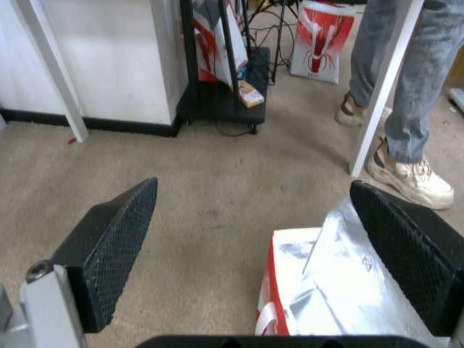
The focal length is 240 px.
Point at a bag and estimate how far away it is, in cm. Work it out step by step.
Pixel: (324, 25)
Edges: (295, 36), (343, 44)
Span in the image = sqrt((343 - 295)**2 + (44 - 36)**2) = 49 px
Real span ~ 26.9 cm
Depth = focal length * real span / span in the image = 240 * 26.9 / 49 = 131.8 cm
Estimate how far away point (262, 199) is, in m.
0.896
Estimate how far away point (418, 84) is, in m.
0.760
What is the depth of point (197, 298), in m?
0.669
